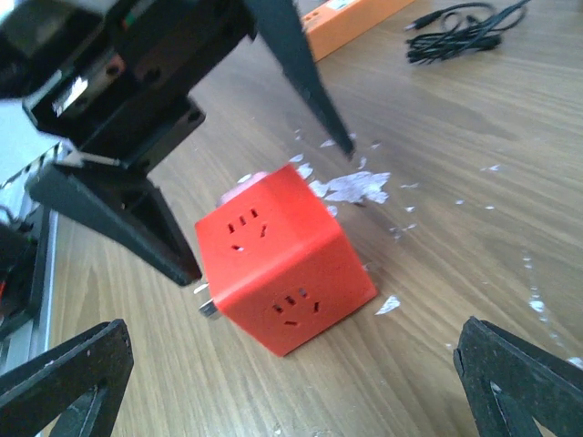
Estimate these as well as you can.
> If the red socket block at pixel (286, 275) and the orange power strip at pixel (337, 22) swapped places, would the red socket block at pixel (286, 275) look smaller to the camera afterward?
yes
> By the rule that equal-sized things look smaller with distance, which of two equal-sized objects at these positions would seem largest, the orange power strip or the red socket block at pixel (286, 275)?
the red socket block
